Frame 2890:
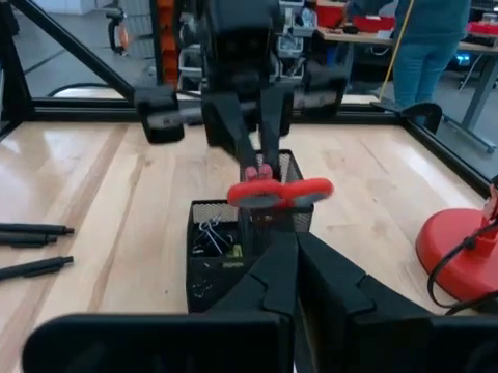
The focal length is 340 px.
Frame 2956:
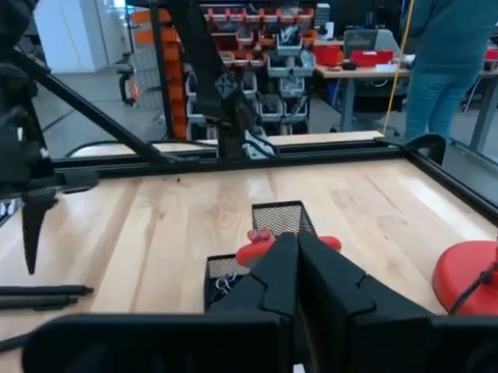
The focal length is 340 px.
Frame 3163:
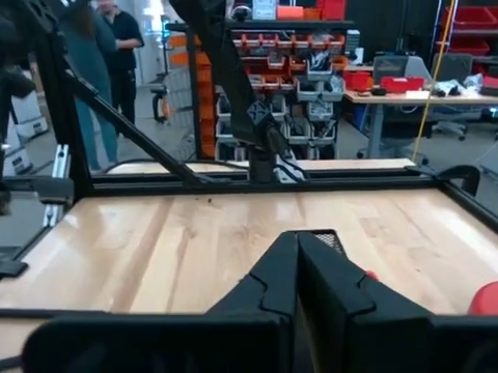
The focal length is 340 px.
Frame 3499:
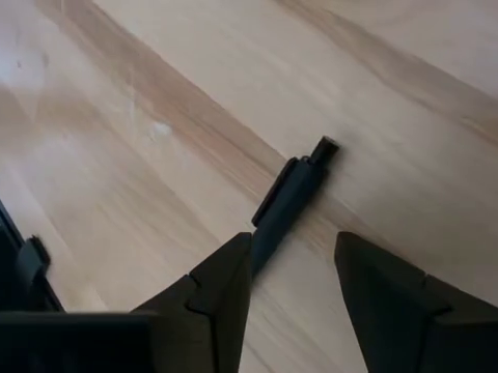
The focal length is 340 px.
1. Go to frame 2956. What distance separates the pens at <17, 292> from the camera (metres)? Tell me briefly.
Close to 0.38m.
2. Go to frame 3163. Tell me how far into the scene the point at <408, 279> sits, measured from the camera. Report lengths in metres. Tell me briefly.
0.42m or so.
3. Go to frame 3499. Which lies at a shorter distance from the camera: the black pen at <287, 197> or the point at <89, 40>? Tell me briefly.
the black pen at <287, 197>
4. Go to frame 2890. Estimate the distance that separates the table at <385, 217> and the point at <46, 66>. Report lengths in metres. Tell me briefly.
roughly 3.74m
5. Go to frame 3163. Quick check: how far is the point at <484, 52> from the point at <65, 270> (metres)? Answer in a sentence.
It's about 4.59m.
